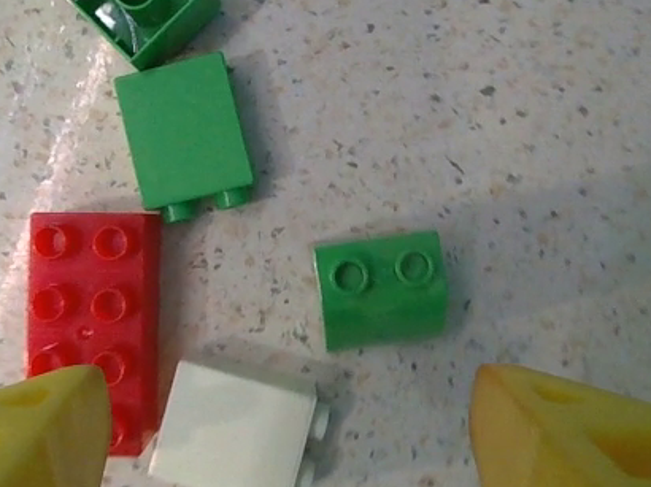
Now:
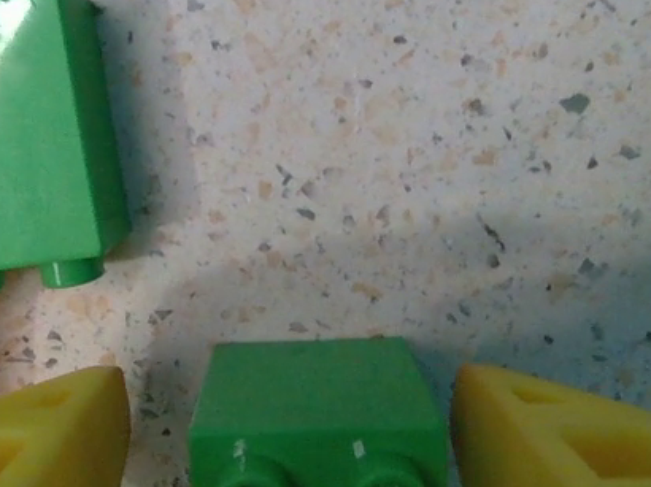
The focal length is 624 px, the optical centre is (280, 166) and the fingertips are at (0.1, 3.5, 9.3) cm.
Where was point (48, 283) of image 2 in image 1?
[221, 206]
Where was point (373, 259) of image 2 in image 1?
[392, 186]
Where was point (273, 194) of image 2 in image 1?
[333, 156]
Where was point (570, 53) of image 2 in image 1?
[480, 65]
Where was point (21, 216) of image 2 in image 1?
[210, 166]
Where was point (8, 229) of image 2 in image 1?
[204, 174]
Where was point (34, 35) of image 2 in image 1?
[210, 77]
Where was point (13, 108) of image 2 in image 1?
[202, 114]
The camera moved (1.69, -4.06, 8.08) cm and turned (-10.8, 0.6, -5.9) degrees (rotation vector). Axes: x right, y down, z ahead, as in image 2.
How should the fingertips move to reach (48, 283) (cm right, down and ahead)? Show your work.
In image 1: (221, 206)
Lens distortion: small
Corrected for the turn = (221, 206) rotated by (10.8, -0.6, 5.9) degrees = (216, 81)
Disparity in y = 81 - 283 = -202 px
Pixels from centre = 81 - 166 = -85 px
Depth = (focal length · move down - pixels from centre · move ahead) / disparity = (624 · (-4.06) - (-85) · 8.08) / (-202) = (-2533.44 - (-686.8)) / (-202) = -1846.64 / (-202) = 9.1 cm
Right of the camera = (x - centre x) · depth / focal length = (48 - 280) · 9.1 / 624 = -3.4 cm
Down from the camera = (y - centre y) · depth / focal length = (283 - 166) · 9.1 / 624 = 1.7 cm
Offset = (right, down, depth) - fingertips = (-3.4, 1.7, 9.1) - (0.1, 3.5, 9.3) = (-3.5, -1.8, -0.2) cm
Between the fingers? maybe
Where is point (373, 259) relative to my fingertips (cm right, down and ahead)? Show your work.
In image 1: (392, 186)
Lens distortion: small
Corrected for the turn = (392, 186) rotated by (10.8, -0.6, 5.9) degrees = (390, 79)
Disparity in y = 79 - 259 = -180 px
Pixels from centre = 79 - 166 = -87 px
Depth = (focal length · move down - pixels from centre · move ahead) / disparity = (624 · (-4.06) - (-87) · 8.08) / (-180) = (-2533.44 - (-702.96)) / (-180) = -1830.48 / (-180) = 10.2 cm
Right of the camera = (x - centre x) · depth / focal length = (373 - 280) · 10.2 / 624 = 1.5 cm
Down from the camera = (y - centre y) · depth / focal length = (259 - 166) · 10.2 / 624 = 1.5 cm
Offset = (right, down, depth) - fingertips = (1.5, 1.5, 10.2) - (0.1, 3.5, 9.3) = (1.4, -2.0, 0.9) cm
Between the fingers? no
